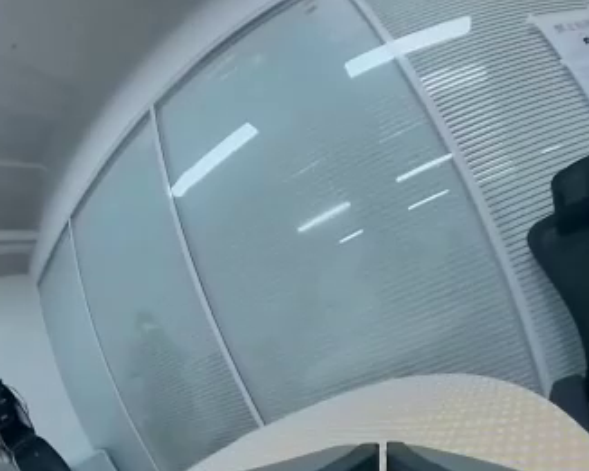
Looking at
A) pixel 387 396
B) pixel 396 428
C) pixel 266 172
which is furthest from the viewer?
pixel 266 172

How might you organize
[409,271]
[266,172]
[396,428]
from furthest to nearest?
[266,172], [409,271], [396,428]

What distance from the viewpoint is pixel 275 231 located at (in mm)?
1031

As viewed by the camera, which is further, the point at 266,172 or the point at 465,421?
the point at 266,172

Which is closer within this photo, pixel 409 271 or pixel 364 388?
pixel 364 388

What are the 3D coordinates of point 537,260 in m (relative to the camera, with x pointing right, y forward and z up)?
(0.661, 0.567, -0.032)

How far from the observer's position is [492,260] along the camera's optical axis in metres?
0.67

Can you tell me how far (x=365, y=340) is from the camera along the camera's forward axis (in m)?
0.82

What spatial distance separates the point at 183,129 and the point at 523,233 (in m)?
1.46

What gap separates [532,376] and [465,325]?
0.935 ft

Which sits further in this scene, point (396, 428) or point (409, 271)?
point (409, 271)

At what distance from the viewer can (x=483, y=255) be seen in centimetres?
68.2

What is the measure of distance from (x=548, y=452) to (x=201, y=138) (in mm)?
1476

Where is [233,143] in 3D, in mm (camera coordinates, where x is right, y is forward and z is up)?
(-251, 1177, 374)

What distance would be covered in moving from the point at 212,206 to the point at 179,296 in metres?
0.42

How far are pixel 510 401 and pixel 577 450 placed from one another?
16.3 centimetres

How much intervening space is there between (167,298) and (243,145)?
75.5cm

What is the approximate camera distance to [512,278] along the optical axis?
619mm

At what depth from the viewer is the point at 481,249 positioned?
2.254 feet

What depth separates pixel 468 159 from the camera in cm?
73.6

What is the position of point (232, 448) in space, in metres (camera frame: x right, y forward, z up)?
(-0.234, 0.694, -0.620)

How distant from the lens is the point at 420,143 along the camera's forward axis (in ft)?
2.69

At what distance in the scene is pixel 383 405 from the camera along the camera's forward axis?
20.13 inches
